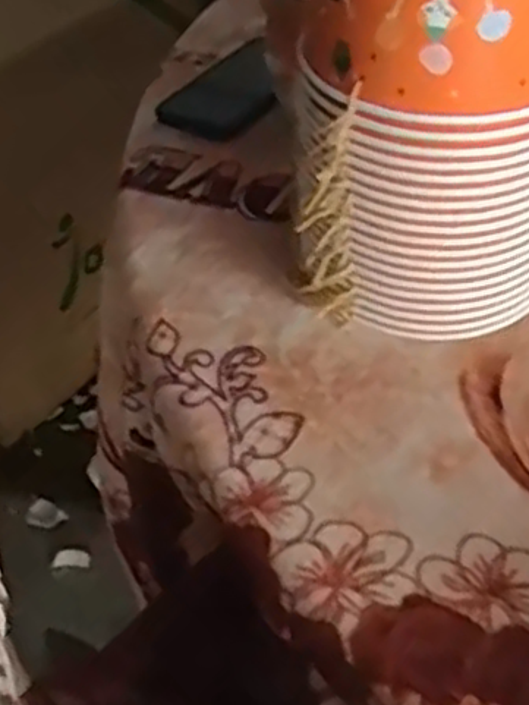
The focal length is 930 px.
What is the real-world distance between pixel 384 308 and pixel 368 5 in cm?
19.3

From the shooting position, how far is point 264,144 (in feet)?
2.304

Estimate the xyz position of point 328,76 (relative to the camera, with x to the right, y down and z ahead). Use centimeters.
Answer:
(3.4, -14.5, 47.9)

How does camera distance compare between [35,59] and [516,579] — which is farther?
[35,59]

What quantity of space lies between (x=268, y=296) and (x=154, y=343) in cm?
8.0

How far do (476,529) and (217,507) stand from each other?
0.429ft

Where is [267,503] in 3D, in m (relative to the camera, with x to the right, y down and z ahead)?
(0.002, 0.076, 0.478)

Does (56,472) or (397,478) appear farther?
(56,472)

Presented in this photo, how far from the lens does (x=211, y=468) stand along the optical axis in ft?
1.621

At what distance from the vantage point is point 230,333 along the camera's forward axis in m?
0.562

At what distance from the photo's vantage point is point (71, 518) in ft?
4.662

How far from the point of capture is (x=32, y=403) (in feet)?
5.097

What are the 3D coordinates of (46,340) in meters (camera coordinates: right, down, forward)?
(-0.363, -0.020, 1.547)

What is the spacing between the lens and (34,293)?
5.083 feet

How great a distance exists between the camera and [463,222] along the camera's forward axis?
536 millimetres

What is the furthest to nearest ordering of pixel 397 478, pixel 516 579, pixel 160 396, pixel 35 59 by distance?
1. pixel 35 59
2. pixel 160 396
3. pixel 397 478
4. pixel 516 579

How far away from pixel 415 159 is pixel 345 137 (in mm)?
46

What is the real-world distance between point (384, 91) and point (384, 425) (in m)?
0.178

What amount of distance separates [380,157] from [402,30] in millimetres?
80

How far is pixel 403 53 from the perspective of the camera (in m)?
0.438

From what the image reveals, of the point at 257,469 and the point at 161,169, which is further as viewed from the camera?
the point at 161,169

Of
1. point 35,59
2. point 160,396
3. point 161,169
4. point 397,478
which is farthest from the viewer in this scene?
point 35,59

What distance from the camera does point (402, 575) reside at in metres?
0.443
